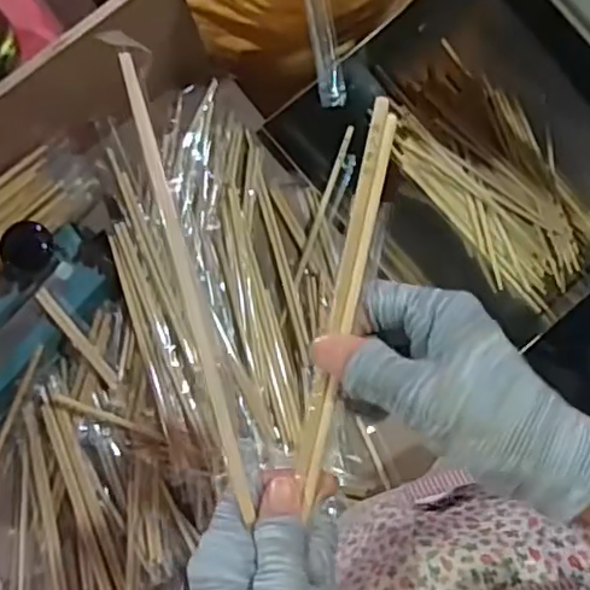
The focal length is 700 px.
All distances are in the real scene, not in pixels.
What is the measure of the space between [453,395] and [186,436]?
452mm

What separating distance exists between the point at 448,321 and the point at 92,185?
0.53 meters

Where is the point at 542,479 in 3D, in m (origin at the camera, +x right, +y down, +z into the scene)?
(0.100, 0.075, 0.276)

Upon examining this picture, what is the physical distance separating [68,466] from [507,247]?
539mm

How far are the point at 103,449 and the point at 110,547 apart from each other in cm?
10.1

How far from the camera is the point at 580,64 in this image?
70.5 cm

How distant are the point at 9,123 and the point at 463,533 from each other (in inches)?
21.53

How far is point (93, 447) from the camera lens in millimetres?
726

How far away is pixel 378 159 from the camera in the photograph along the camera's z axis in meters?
0.32

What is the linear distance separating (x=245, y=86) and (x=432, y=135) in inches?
9.08

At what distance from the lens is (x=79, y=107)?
707mm

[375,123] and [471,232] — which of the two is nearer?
[375,123]

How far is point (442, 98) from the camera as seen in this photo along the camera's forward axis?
2.745 ft

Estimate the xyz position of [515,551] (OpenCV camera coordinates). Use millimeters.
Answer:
(113, 131, 348)

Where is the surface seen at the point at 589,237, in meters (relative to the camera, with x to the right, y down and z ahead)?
(0.352, -0.069, 0.815)

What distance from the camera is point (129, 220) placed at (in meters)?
0.71

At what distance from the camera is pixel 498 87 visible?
83.5 centimetres

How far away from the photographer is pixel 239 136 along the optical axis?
2.485ft

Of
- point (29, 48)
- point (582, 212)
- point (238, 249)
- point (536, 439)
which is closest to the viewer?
point (536, 439)

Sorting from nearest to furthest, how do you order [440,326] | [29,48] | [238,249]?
[440,326] → [29,48] → [238,249]

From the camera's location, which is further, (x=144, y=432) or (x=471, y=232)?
(x=471, y=232)

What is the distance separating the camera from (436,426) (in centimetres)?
28.2
